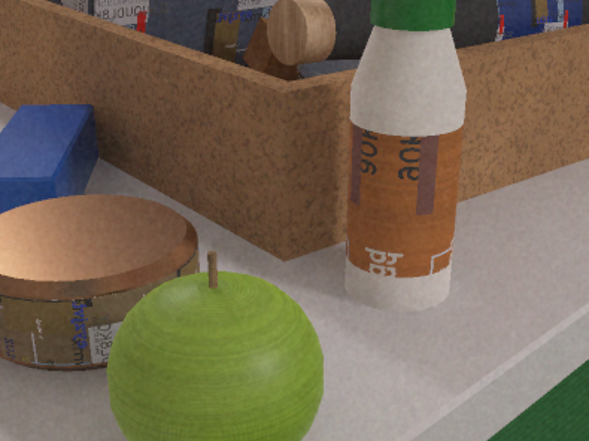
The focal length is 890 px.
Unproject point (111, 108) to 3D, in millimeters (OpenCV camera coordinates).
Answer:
(-98, -60, 483)

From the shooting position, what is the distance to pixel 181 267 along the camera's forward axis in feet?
1.031

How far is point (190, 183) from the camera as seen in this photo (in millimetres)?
435

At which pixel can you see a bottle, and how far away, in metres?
[404, 149], 0.320 metres

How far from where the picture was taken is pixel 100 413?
285 mm

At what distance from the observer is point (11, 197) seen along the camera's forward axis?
392 mm

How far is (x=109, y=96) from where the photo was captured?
480 millimetres

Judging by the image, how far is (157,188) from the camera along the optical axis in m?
0.464

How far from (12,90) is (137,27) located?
0.099 meters

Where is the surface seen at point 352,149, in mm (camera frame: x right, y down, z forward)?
(22, -26, 335)

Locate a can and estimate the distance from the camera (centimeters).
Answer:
[69, 276], 29.7 centimeters

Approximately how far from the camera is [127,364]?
234mm

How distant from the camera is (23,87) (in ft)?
1.883
